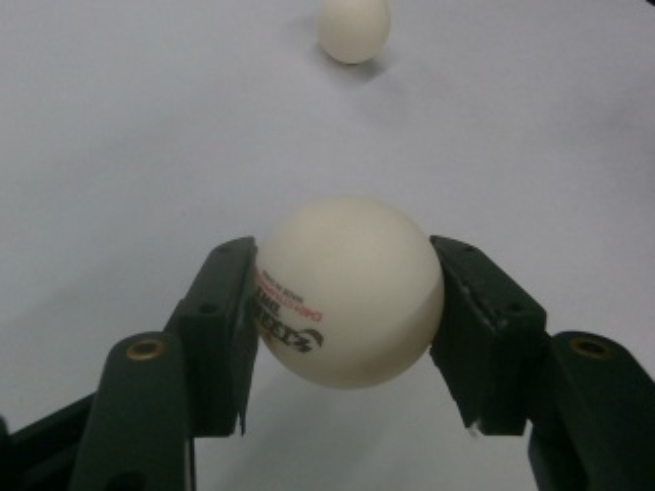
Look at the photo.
the point at (353, 150) distance from viewpoint: 0.223 m
farther one between the point at (568, 46) and the point at (19, 99): The point at (568, 46)
est. distance the point at (205, 465) to the point at (568, 46): 0.352 m
